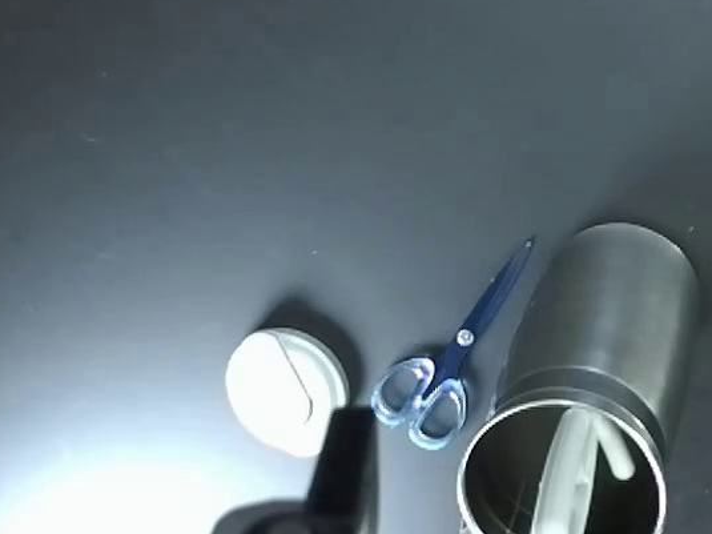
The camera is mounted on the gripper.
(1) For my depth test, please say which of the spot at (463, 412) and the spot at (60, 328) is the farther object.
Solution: spot at (60, 328)
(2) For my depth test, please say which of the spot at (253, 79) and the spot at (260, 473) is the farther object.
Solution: spot at (260, 473)
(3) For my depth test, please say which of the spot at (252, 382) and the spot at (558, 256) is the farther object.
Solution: spot at (252, 382)
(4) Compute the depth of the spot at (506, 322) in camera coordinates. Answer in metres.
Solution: 0.613
